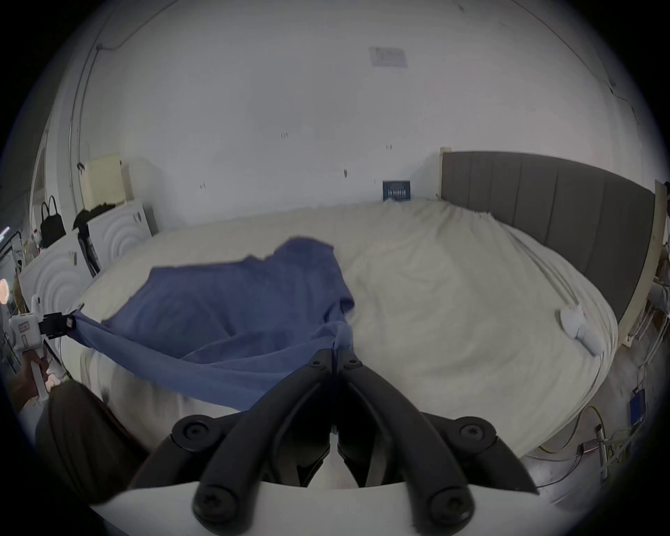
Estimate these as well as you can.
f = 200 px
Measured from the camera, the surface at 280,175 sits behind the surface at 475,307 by 813 millimeters.
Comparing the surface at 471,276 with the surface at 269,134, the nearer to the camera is the surface at 471,276.
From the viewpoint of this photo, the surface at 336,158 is 1057 millimeters away.
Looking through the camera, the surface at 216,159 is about 1029 millimeters away.
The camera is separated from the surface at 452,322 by 275 millimeters.
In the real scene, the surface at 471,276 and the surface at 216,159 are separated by 1470 millimeters, point to point.
